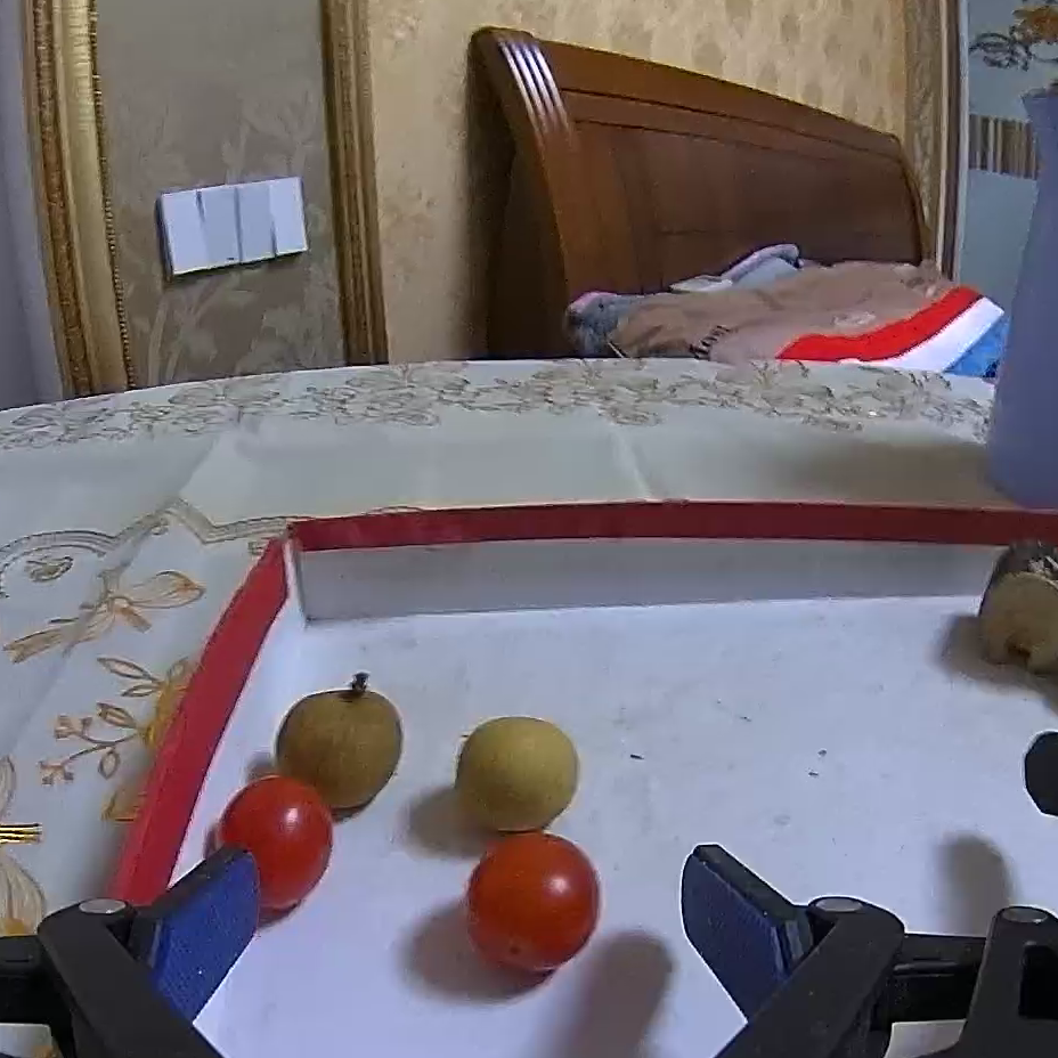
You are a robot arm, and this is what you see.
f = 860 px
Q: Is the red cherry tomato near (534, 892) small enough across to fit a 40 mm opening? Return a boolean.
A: true
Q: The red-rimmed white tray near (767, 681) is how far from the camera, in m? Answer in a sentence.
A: Measured from the camera, the red-rimmed white tray near (767, 681) is 0.237 m away.
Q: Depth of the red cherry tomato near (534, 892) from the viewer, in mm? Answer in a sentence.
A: The distance from the camera to the red cherry tomato near (534, 892) is 151 mm.
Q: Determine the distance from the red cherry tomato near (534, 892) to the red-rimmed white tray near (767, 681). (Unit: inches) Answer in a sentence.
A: Measured in 3D, the distance from the red cherry tomato near (534, 892) to the red-rimmed white tray near (767, 681) is 4.7 in.
